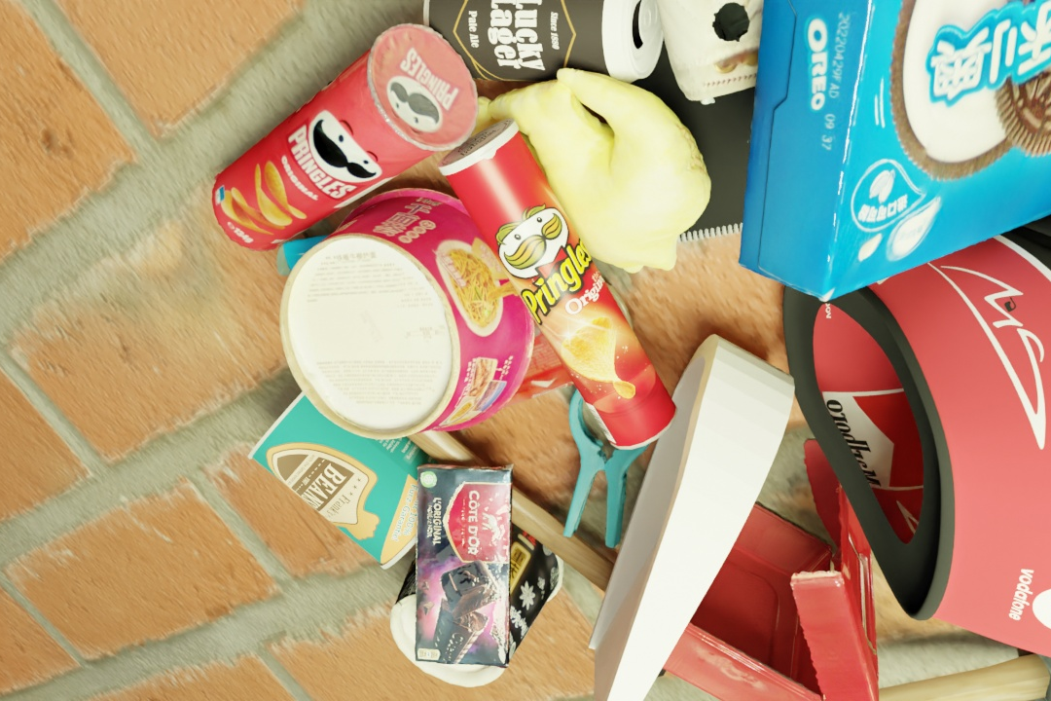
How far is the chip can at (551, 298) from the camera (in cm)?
54.9
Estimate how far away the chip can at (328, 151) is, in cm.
58.1
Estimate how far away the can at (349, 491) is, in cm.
74.2
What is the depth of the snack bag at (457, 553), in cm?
68.6
